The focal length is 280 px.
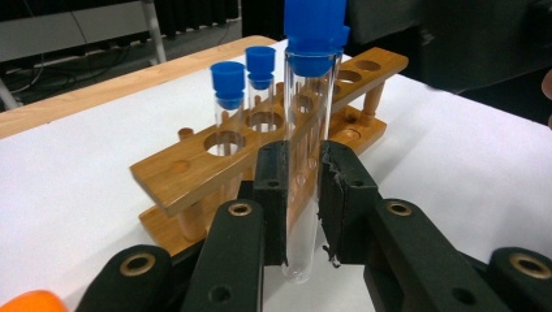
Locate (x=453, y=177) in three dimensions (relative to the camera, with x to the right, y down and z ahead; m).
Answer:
(0.166, 0.019, 0.263)

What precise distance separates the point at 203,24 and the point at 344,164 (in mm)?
2566

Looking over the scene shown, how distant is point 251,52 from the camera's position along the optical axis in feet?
0.486

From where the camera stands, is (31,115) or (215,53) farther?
(215,53)

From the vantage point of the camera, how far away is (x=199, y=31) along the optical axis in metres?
2.301

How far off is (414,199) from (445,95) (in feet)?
0.705

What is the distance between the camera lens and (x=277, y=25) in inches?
50.43

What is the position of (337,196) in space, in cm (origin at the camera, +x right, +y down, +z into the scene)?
(1.7, 1.1, 7.9)

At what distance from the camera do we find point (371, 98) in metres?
0.274

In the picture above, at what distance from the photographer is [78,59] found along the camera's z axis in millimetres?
1837

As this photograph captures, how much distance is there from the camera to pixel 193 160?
142mm

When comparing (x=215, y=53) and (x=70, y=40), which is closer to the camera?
(x=215, y=53)

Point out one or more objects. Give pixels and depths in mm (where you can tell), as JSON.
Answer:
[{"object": "clear test tube", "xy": [306, 130]}, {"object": "wooden rack", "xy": [182, 172], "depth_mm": 136}]

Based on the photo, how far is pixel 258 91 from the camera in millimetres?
158

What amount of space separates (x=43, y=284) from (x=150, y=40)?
227.7 cm

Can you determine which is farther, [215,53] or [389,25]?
[215,53]

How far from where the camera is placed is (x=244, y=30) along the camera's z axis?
57.35 inches

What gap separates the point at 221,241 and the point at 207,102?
0.302m
